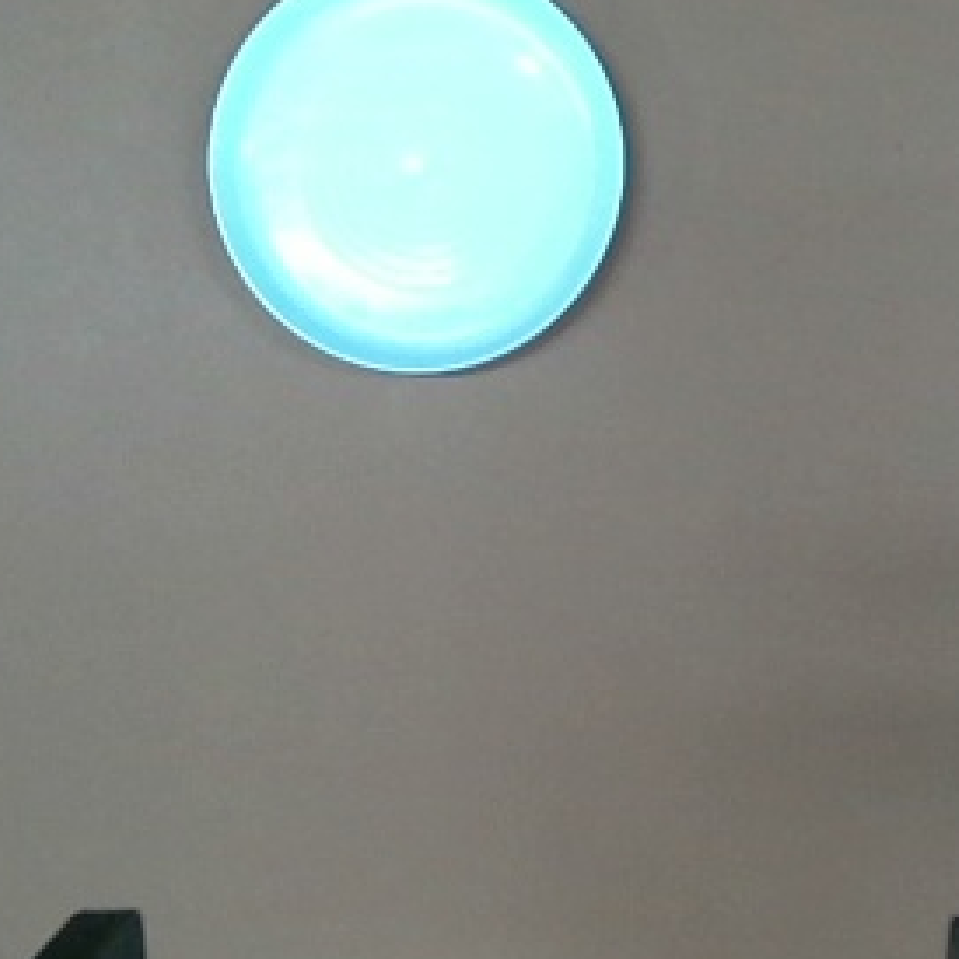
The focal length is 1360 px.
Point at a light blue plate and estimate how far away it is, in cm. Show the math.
Pixel: (414, 141)
Endpoints: (211, 162), (621, 162)
Size in the image = 621 - 211 = 410 px
Real size ≈ 18.4 cm
Depth = focal length · real size / size in the image = 1360 · 18.4 / 410 = 61.0 cm
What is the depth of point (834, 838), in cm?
64.3
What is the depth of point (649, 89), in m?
0.619
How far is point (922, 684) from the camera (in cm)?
63.8
